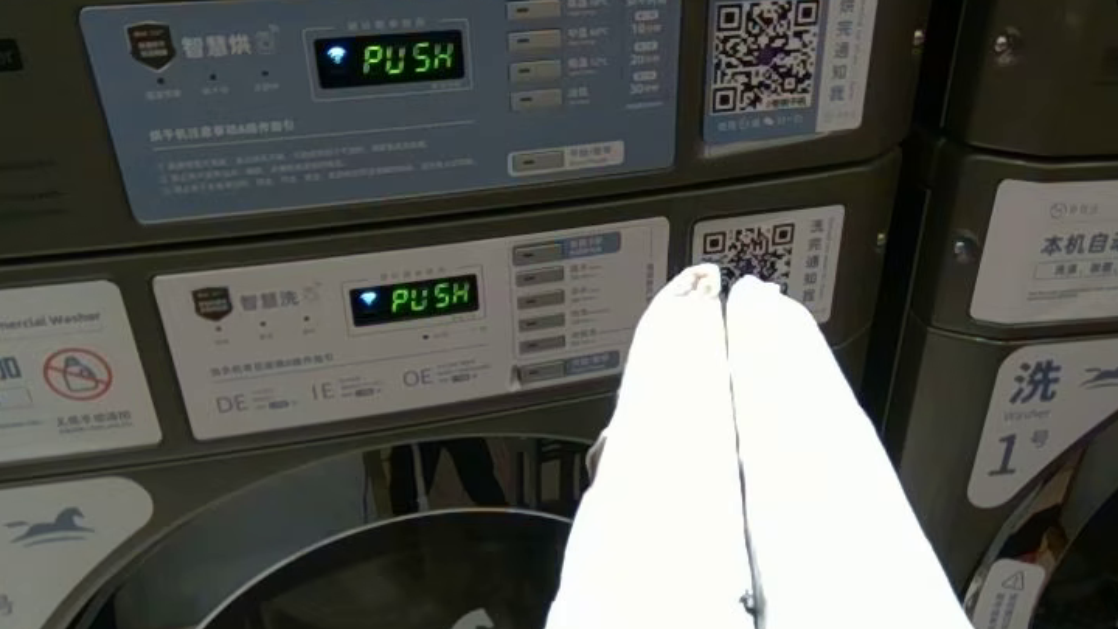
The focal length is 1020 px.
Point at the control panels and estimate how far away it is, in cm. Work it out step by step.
Pixel: (379, 101)
Opposite edges: (107, 116), (675, 84)
Apparent size = √((675 − 107)² + (116 − 84)²) = 569 px
Real size ≈ 27.9 cm
Distance from the camera = focal length × real size ÷ apparent size = 1020 × 27.9 ÷ 569 = 50.0 cm
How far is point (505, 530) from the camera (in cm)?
69.8
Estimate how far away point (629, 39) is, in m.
0.52
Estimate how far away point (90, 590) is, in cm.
61.4
